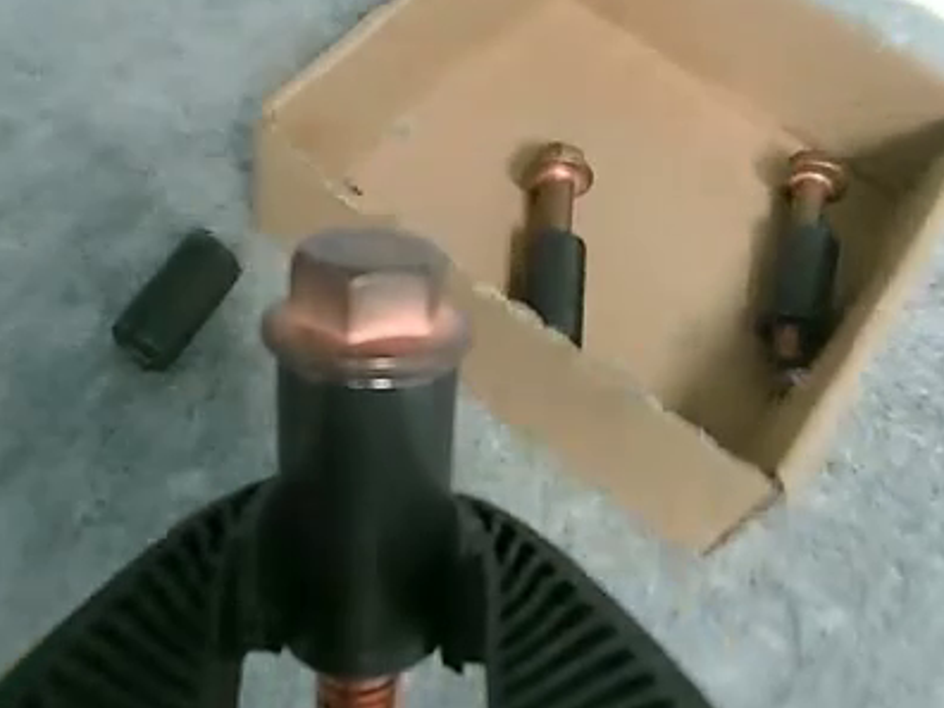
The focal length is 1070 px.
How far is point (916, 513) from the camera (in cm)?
28.8
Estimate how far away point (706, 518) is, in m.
0.255
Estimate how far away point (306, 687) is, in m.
0.241
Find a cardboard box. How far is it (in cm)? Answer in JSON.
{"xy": [590, 22], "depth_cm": 36.7}
